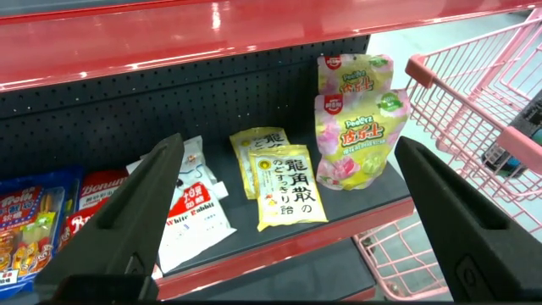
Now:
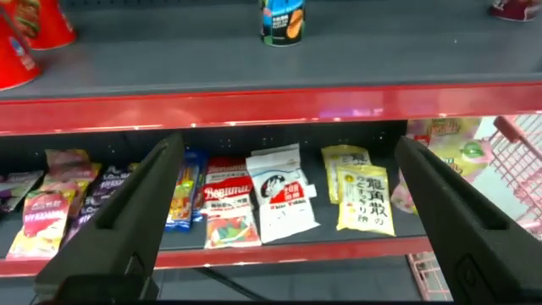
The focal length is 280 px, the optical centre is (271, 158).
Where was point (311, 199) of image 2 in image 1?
[221, 200]
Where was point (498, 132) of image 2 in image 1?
[412, 81]
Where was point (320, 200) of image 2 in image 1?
[233, 199]
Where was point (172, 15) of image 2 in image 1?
out of view
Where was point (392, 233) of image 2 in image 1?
[324, 219]
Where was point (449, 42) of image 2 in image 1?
out of view
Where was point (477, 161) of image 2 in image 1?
[397, 114]
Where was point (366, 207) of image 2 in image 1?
[288, 194]
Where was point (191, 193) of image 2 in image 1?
[53, 230]
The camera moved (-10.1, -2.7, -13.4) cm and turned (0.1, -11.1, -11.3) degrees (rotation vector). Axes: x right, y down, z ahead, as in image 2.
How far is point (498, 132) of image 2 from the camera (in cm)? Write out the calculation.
In image 1: (412, 81)
Lens distortion: small
Corrected for the turn = (412, 81) rotated by (-0.1, 11.1, 11.3) degrees = (503, 110)
Shift in y = 110 − 132 = -22 px
Pixels from centre = 110 − 158 = -48 px
Depth = (focal length × move down − pixels from centre × move ahead) / shift = (280 × (-2.7) − (-48) × (-13.4)) / (-22) = (-756 − 643.2) / (-22) = -1399.2 / (-22) = 63.6 cm
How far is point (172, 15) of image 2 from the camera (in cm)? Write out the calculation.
In image 1: out of view, so can't triangulate
Depth by eye ≈ 49.3 cm
